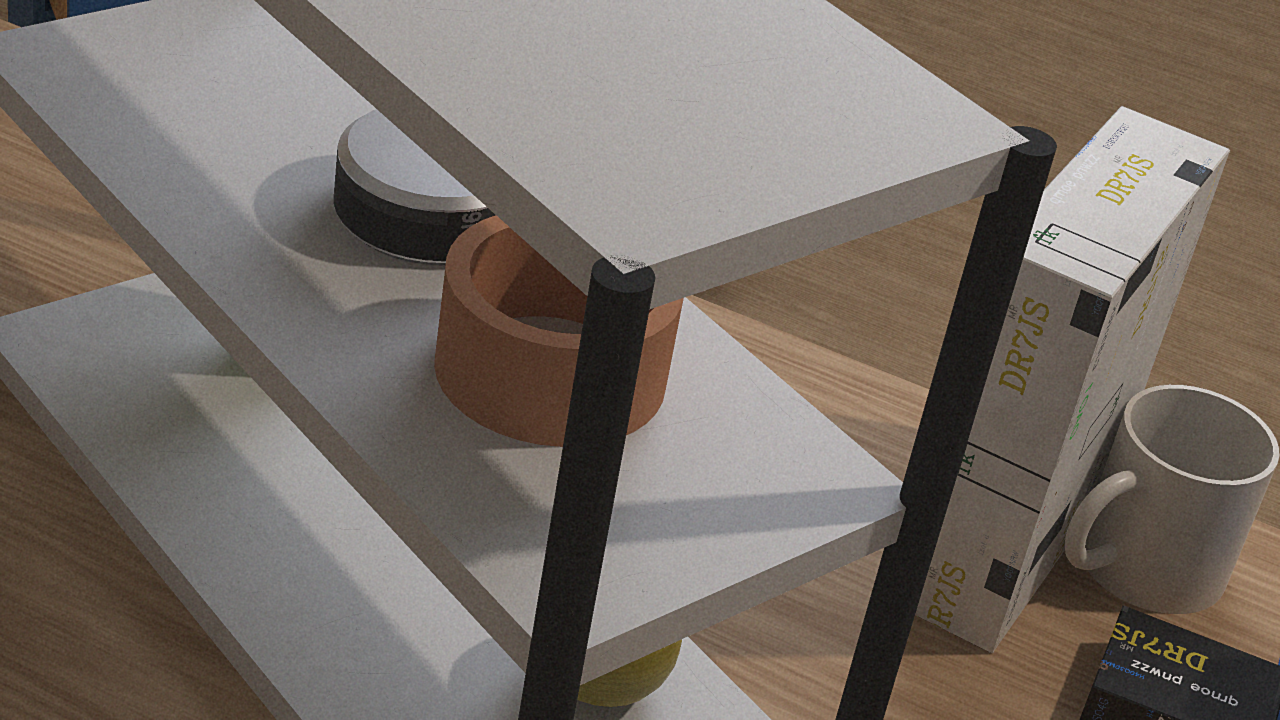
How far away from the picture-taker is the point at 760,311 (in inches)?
114.29

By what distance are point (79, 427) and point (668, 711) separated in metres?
0.33

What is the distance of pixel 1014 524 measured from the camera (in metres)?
1.05

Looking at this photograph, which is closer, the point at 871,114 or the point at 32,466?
the point at 871,114

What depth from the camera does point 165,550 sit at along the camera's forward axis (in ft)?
3.40

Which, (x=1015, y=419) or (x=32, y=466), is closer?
(x=1015, y=419)

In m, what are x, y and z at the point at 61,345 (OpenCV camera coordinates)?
(-0.295, -0.007, 1.145)

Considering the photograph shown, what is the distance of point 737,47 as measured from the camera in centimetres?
80.5

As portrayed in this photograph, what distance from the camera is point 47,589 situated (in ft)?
3.38

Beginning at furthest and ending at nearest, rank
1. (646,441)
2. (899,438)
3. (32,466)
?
(899,438) > (32,466) > (646,441)

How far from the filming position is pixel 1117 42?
3.66 meters

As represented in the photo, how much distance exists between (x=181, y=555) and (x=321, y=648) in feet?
0.28

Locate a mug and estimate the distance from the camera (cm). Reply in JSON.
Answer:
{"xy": [1168, 511], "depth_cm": 109.7}

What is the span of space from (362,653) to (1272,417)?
210.2 cm

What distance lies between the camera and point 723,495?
866 millimetres

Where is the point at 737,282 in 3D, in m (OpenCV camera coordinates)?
(0.128, -0.102, 2.948)

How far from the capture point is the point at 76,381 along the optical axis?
112.4 centimetres

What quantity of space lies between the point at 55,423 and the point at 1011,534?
46.6 centimetres
